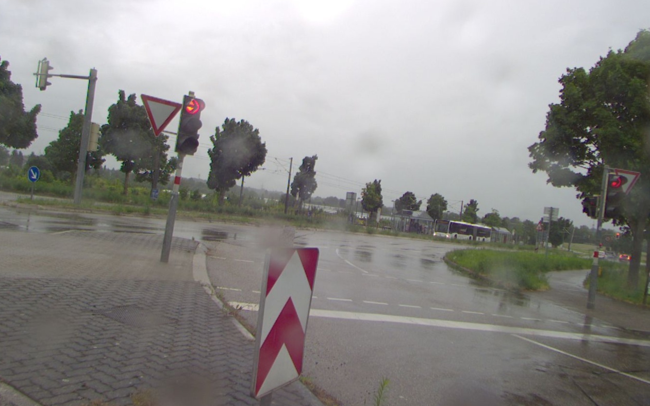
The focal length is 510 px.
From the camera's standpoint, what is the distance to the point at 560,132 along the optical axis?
62.3ft

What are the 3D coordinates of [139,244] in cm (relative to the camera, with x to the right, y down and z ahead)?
(-446, 97, 1214)

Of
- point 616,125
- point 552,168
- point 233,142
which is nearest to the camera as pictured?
point 616,125

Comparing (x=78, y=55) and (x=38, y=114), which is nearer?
(x=78, y=55)

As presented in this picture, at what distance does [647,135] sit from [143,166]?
5341cm

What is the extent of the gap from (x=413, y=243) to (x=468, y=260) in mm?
12518

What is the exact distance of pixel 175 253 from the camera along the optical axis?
11988mm

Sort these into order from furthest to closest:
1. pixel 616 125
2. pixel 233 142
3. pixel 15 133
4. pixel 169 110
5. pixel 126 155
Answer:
pixel 233 142
pixel 126 155
pixel 15 133
pixel 616 125
pixel 169 110

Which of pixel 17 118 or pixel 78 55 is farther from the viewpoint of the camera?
pixel 17 118

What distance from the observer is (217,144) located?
167ft

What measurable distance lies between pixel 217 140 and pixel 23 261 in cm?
4398

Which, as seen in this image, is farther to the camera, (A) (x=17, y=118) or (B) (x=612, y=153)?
(A) (x=17, y=118)

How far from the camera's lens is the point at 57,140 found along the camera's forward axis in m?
55.4

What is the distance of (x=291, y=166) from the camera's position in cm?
6260

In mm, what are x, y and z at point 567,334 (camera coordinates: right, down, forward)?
(4387, 2292, 9275)

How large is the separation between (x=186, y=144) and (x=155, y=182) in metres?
43.5

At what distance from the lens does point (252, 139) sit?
5037 centimetres

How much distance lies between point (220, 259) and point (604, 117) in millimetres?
13344

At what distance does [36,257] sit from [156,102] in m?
3.51

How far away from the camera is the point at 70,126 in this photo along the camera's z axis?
5533cm

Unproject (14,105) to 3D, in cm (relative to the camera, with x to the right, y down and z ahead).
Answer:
(-2227, -668, 3605)

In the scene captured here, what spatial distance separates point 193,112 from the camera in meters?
10.1

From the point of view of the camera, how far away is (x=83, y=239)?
11.9 m
